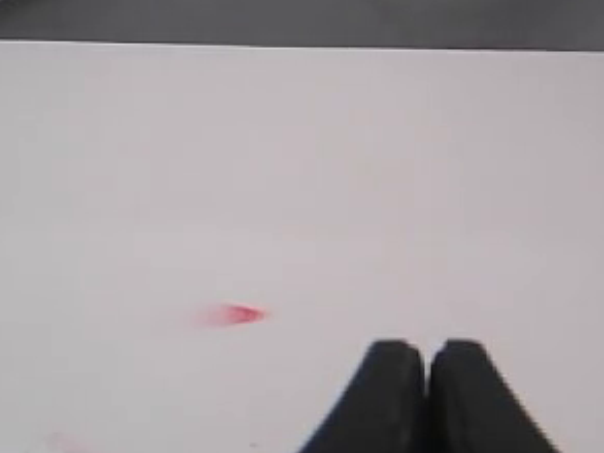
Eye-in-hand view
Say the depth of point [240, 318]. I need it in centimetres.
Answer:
Roughly 44.6 centimetres
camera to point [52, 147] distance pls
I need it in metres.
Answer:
Roughly 0.601 metres
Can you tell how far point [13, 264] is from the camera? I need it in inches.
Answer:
Roughly 19.7 inches
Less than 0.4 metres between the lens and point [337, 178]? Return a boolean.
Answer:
False
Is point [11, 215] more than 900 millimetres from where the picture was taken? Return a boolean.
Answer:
False
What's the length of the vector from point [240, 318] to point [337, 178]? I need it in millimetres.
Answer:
Roughly 123 millimetres
